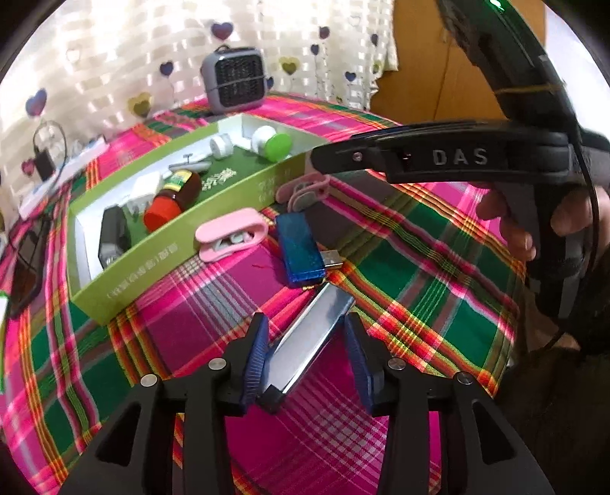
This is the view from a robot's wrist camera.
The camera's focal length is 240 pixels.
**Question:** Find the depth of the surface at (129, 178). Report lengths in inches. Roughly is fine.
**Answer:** 7 inches.

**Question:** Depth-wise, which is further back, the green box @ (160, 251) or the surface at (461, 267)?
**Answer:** The surface at (461, 267).

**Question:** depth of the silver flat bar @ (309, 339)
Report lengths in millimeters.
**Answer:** 110 millimeters.

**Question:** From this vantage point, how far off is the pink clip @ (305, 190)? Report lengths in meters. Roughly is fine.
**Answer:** 0.18 meters.

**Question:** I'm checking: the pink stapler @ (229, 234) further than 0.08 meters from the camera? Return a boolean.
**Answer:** True

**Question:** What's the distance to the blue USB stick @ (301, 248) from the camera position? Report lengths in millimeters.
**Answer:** 142 millimeters.

